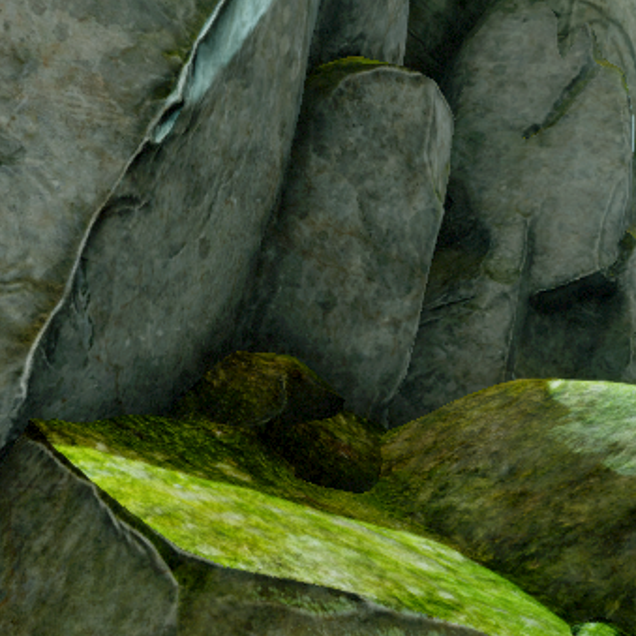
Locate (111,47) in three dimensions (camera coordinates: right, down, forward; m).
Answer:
(-1.00, -1.30, 3.32)

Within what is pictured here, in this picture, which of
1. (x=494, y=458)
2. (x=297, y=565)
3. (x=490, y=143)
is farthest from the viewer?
(x=490, y=143)

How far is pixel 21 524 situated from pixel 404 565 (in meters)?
1.70

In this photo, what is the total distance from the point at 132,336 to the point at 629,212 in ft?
22.6

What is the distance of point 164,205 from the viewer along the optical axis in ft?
12.1

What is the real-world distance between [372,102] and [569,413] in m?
3.42

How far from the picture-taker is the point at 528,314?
7.68 m

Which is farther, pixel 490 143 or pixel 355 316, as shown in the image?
pixel 490 143

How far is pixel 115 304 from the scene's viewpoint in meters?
3.50

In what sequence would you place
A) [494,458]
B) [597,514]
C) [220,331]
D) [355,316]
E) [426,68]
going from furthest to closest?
[426,68] > [355,316] > [220,331] > [494,458] > [597,514]

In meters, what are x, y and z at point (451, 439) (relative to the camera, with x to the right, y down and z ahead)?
(1.13, 1.04, 4.89)

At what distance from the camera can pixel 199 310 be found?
443 cm

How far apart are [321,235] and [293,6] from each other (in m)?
1.79

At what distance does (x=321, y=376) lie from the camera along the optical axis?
5693mm

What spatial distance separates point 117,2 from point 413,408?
5204 mm

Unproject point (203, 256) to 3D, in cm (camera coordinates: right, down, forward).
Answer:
(-76, -38, 427)

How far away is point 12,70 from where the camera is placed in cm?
319

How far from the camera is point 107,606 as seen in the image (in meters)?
2.07

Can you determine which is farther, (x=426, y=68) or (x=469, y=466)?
(x=426, y=68)

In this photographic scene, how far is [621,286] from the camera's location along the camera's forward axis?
7.49m

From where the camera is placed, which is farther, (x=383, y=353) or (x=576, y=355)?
(x=576, y=355)

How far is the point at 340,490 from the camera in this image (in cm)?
430

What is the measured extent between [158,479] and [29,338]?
2.96ft
